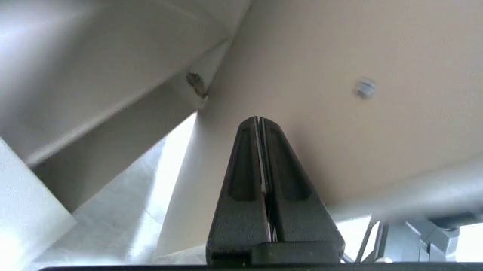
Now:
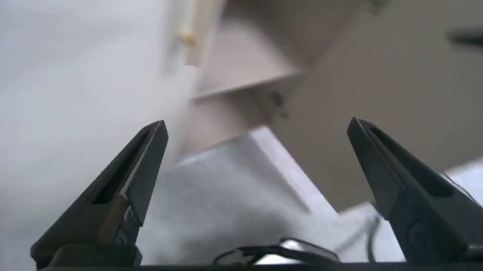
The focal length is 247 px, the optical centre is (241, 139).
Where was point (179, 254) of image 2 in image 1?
out of view
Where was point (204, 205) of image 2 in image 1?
[126, 229]
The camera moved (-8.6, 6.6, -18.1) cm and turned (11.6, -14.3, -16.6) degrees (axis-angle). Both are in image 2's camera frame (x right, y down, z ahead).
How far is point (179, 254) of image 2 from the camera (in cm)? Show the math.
Match in image 1: out of view, so can't triangulate
Depth by eye ≈ 72.5 cm
